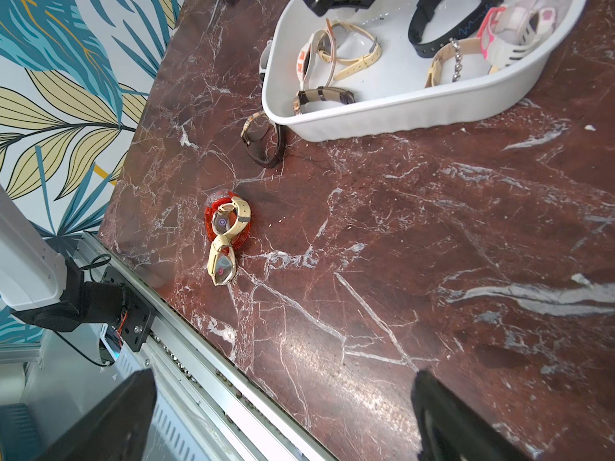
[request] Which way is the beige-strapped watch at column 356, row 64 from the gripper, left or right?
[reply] right
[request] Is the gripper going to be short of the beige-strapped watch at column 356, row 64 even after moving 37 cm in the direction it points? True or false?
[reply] false
